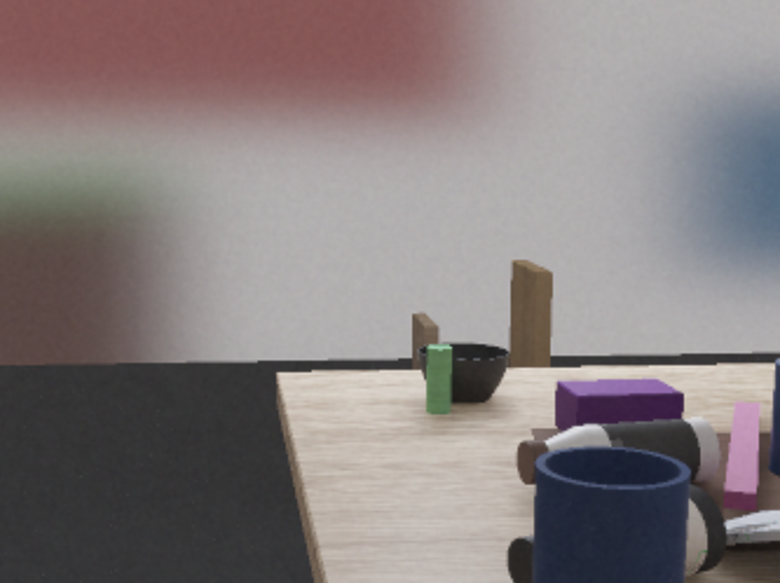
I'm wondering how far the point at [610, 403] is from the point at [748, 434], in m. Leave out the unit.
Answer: 0.108
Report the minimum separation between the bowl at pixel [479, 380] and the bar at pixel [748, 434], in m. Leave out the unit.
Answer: 0.198
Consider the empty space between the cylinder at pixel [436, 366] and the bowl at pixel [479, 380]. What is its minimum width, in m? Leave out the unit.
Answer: 0.007
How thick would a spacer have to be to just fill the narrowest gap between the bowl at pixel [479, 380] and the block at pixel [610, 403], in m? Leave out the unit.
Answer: 0.082
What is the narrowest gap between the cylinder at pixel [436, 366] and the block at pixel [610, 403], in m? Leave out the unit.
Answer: 0.095
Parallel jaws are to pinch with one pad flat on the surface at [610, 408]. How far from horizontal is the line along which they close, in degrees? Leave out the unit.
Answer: 1
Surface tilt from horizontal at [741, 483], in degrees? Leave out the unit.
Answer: 2
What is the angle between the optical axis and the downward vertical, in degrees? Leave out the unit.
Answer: 82
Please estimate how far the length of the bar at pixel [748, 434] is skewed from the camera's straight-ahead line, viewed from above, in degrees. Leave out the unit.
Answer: 16
